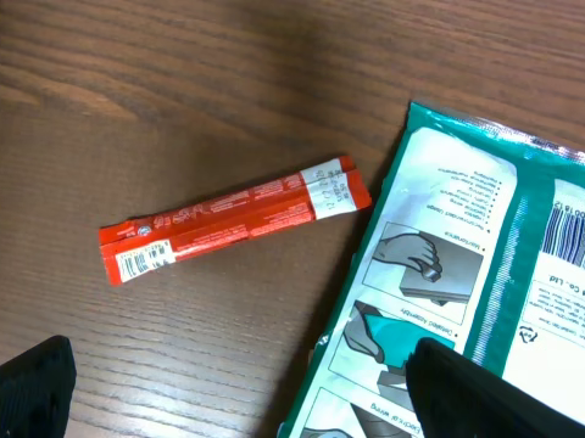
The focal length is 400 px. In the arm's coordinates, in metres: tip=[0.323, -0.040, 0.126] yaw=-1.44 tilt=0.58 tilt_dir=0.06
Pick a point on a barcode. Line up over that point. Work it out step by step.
Barcode: at (580, 239)
Where the gripper would land: (223, 305)
Offset right in the picture ≈ 0.183 m
Offset up in the picture ≈ 0.039 m
Picture right, in the arm's axes = (cos(yaw), sin(yaw)) = (cos(-1.44), sin(-1.44)) = (0.130, -0.991)
Picture up, in the arm's axes = (-sin(yaw), cos(yaw)) = (0.991, 0.130)
Move = offset right × picture right + offset up × picture up = 0.183 × (0.130, -0.991) + 0.039 × (0.991, 0.130) = (0.062, -0.176) m
Target = tip + move = (0.323, -0.040) + (0.062, -0.176) = (0.385, -0.216) m
Distance to move = √(0.062² + (-0.176)²) = 0.187 m
Lined up before the move (within 0.02 m)? 0.187 ≥ 0.02, so no
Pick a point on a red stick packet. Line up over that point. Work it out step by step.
Red stick packet: at (160, 239)
Where the gripper would land: (223, 305)
Offset right in the picture ≈ -0.037 m
Offset up in the picture ≈ 0.037 m
Picture right, in the arm's axes = (cos(yaw), sin(yaw)) = (cos(-1.44), sin(-1.44)) = (0.130, -0.991)
Picture up, in the arm's axes = (-sin(yaw), cos(yaw)) = (0.991, 0.130)
Move = offset right × picture right + offset up × picture up = -0.037 × (0.130, -0.991) + 0.037 × (0.991, 0.130) = (0.032, 0.041) m
Target = tip + move = (0.323, -0.040) + (0.032, 0.041) = (0.355, 0.001) m
Distance to move = √(0.032² + 0.041²) = 0.052 m
Lined up before the move (within 0.02 m)? 0.052 ≥ 0.02, so no
